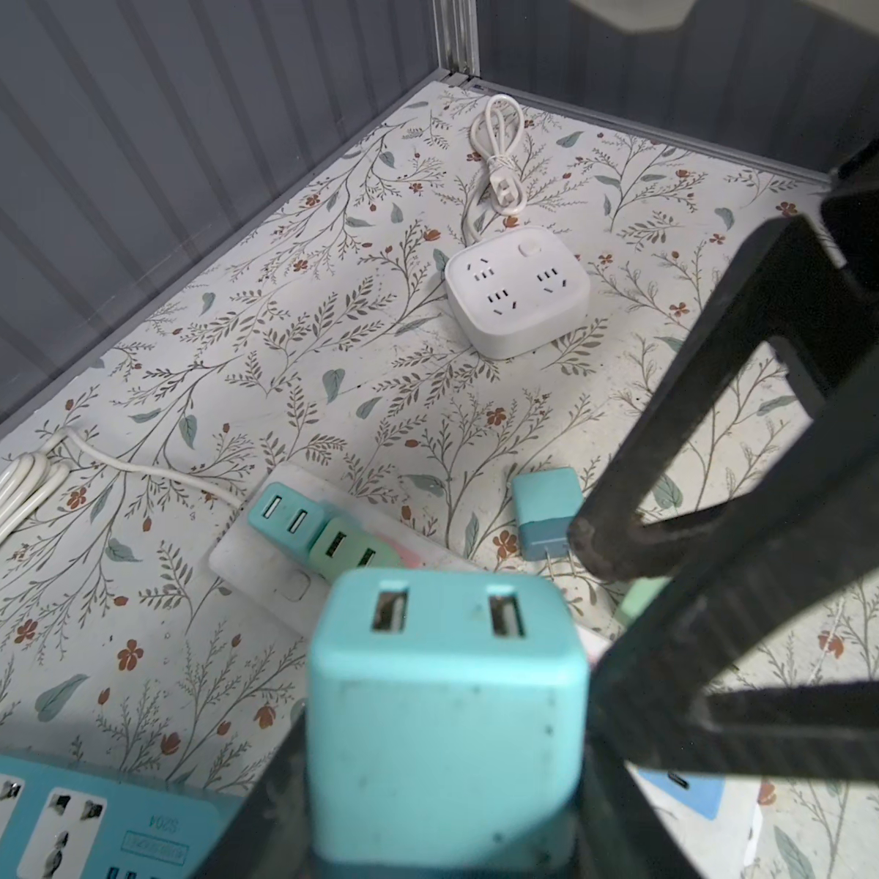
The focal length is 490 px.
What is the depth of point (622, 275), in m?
0.409
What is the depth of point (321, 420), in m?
0.378
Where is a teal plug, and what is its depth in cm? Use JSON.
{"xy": [447, 661], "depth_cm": 6.8}
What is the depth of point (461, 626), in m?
0.074
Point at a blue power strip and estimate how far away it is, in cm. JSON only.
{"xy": [26, 816], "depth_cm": 24.5}
